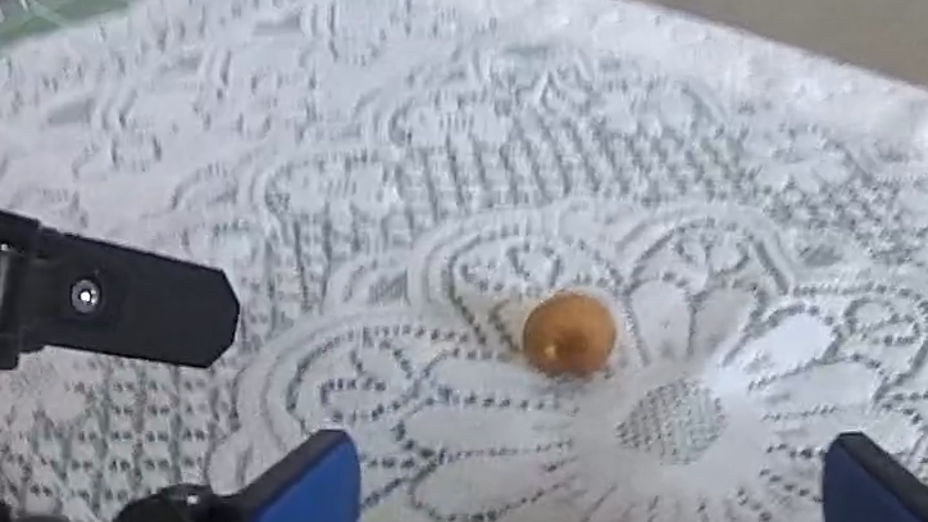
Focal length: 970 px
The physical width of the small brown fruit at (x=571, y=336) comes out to 2.8 cm.
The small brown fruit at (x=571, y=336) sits 28.4 cm from the camera.
